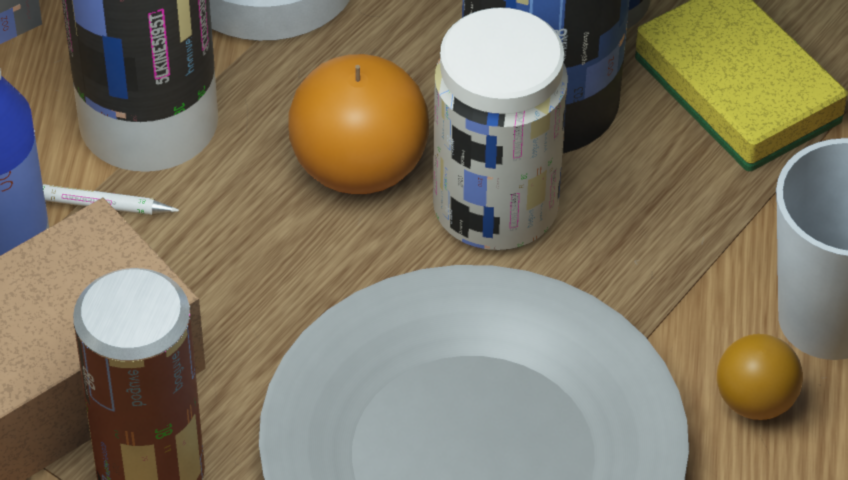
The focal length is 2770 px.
Prompt: How far off is the ball at (759,376) from whoever took this picture? (Unit: centimeters) Return JSON.
Response: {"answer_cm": 136}

Prompt: Tell me how far into the scene the sponge at (741,78) sits, measured from the camera. (Unit: centimeters) Return JSON.
Response: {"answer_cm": 150}

Prompt: How far off is the jar at (499,128) from the can at (139,377)? (Unit: centimeters) Return JSON.
Response: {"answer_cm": 23}

Prompt: Which has more distance from the camera: the surface at (389,47) or the can at (139,377)? Return JSON.
Response: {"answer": "surface at (389,47)"}

Prompt: Tell me how far it is between the ball at (759,376) and the sponge at (741,78). (Unit: centimeters) Return JSON.
Response: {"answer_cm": 21}

